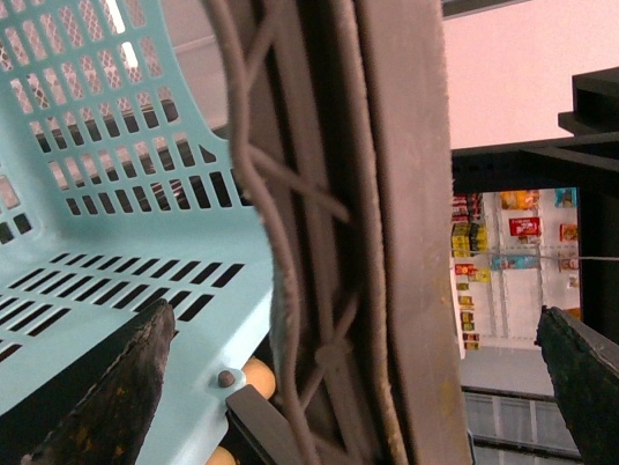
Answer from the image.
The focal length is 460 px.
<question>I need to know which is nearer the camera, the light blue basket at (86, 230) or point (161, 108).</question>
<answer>point (161, 108)</answer>
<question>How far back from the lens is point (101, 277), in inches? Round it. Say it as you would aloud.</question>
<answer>eleven inches</answer>
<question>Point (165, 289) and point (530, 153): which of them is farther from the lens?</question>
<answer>point (530, 153)</answer>
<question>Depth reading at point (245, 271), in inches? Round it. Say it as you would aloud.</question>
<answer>ten inches</answer>
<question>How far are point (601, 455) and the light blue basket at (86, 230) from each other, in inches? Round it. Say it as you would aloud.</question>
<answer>thirteen inches</answer>
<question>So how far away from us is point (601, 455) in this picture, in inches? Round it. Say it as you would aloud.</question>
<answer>three inches</answer>
